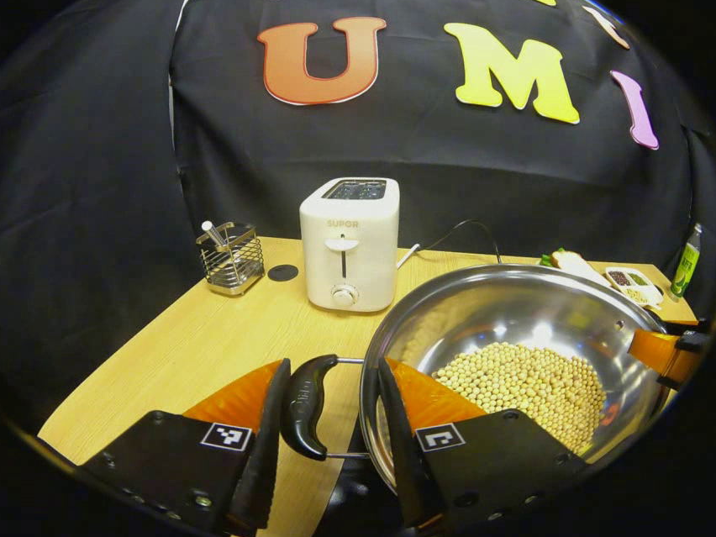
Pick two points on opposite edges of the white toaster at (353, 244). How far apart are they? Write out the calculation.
Actual size ≈ 11.0 cm
Edge pixels: (302, 244), (397, 244)
Size in the image = 397 - 302 = 95 px
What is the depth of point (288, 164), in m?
0.57
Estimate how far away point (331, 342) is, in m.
0.29
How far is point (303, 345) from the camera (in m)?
0.28
